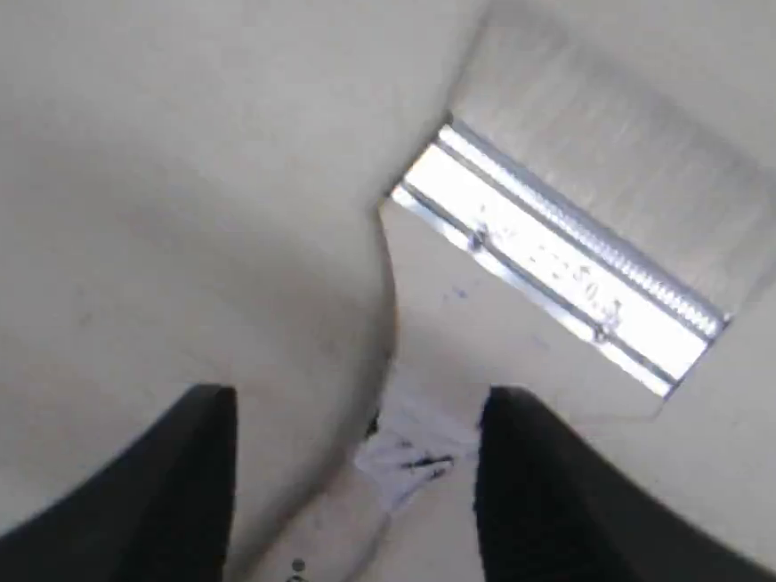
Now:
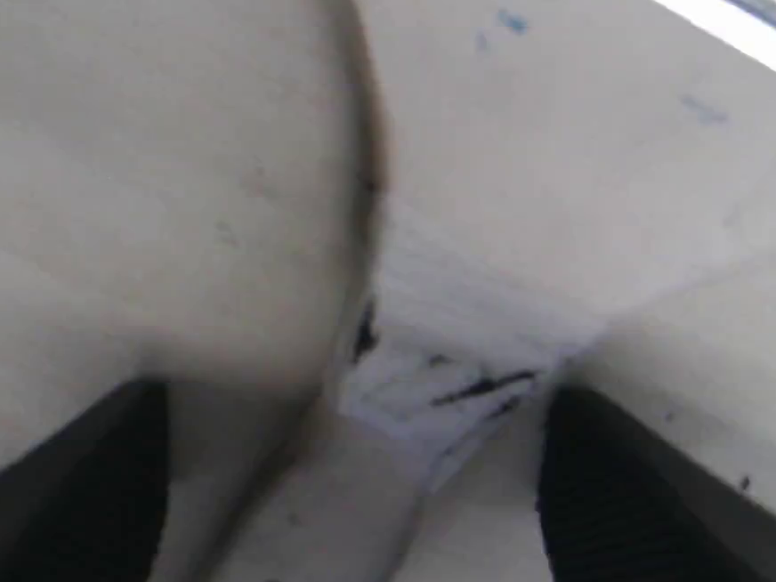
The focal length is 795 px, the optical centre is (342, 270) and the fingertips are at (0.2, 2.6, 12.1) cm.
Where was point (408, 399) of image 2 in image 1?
[388, 463]
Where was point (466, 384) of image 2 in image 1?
[417, 459]
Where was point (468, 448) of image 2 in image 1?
[415, 497]
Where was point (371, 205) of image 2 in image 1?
[386, 365]
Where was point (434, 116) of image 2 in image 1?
[421, 326]
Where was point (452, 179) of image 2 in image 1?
[425, 356]
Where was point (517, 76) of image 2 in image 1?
[460, 316]
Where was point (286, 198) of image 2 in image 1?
[342, 355]
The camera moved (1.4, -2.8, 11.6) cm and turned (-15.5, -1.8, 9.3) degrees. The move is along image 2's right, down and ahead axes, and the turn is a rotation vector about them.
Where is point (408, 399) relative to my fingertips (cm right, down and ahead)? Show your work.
In image 1: (388, 463)
Lens distortion: small
With the camera's turn undone = (388, 463) rotated by (15.5, 1.8, -9.3) degrees = (424, 234)
Disparity in y = 234 - 399 = -165 px
Pixels from centre = 234 - 270 = -36 px
Depth = (focal length * move down - pixels from centre * move ahead) / disparity = (795 * (-2.8) - (-36) * 11.6) / (-165) = (-2226 - (-417.6)) / (-165) = -1808.4 / (-165) = 11.0 cm
Right of the camera = (x - centre x) * depth / focal length = (408 - 342) * 11.0 / 795 = 0.9 cm
Down from the camera = (y - centre y) * depth / focal length = (399 - 270) * 11.0 / 795 = 1.8 cm
From the fingertips = (right, down, depth) - fingertips = (0.9, 1.8, 11.0) - (0.2, 2.6, 12.1) = (0.7, -0.8, -1.1) cm
Between the fingers? maybe
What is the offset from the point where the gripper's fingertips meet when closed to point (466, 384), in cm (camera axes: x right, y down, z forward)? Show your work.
In image 1: (417, 459)
Lens distortion: small
With the camera's turn undone = (417, 459) rotated by (15.5, 1.8, -9.3) degrees = (452, 225)
Disparity in y = 225 - 384 = -159 px
Pixels from centre = 225 - 270 = -45 px
Depth = (focal length * move down - pixels from centre * move ahead) / disparity = (795 * (-2.8) - (-45) * 11.6) / (-159) = (-2226 - (-522)) / (-159) = -1704 / (-159) = 10.7 cm
Right of the camera = (x - centre x) * depth / focal length = (466 - 342) * 10.7 / 795 = 1.7 cm
Down from the camera = (y - centre y) * depth / focal length = (384 - 270) * 10.7 / 795 = 1.5 cm
From the fingertips = (right, down, depth) - fingertips = (1.7, 1.5, 10.7) - (0.2, 2.6, 12.1) = (1.5, -1.1, -1.4) cm
Between the fingers? maybe
